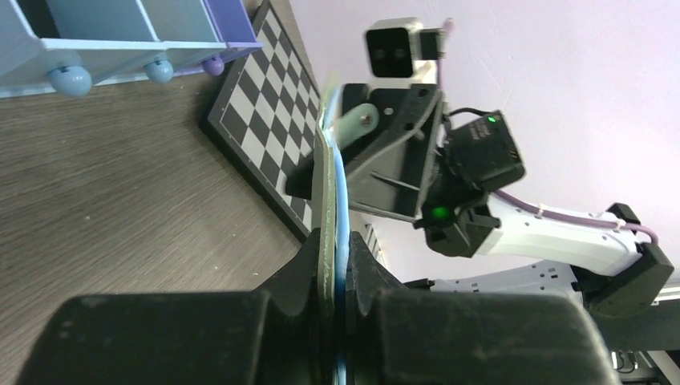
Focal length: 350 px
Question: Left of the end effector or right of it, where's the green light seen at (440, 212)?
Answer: Right

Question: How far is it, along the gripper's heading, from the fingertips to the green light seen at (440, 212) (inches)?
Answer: About 5.0 inches

